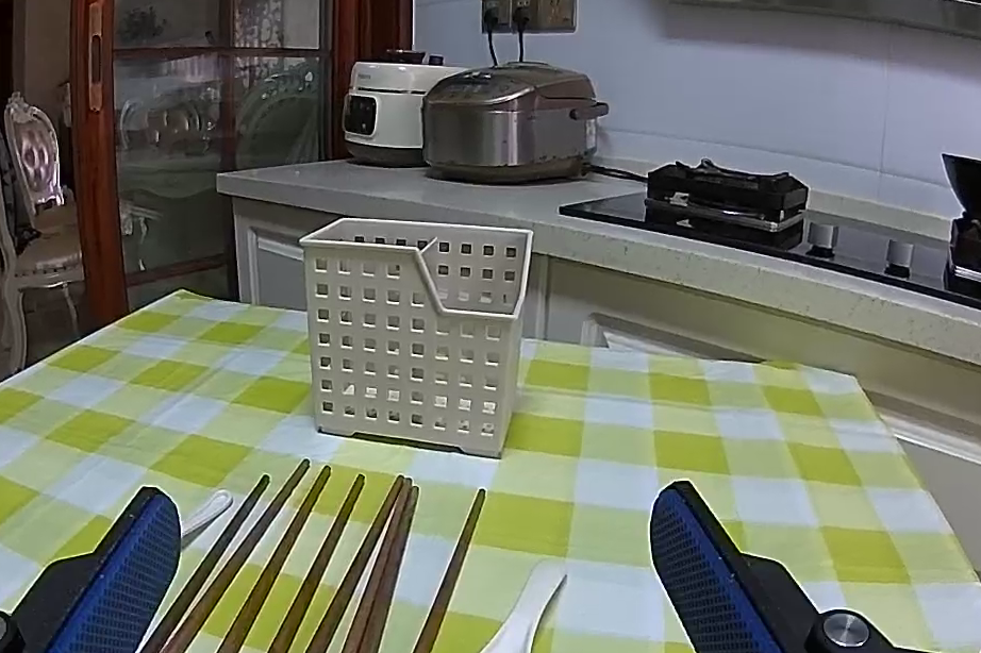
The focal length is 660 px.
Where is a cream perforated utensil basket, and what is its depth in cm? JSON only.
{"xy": [418, 344], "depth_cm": 44.2}
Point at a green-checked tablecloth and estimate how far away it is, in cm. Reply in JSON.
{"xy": [689, 461], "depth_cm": 44.7}
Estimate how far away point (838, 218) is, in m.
0.97
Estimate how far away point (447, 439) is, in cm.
46.0
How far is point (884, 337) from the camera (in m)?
0.54
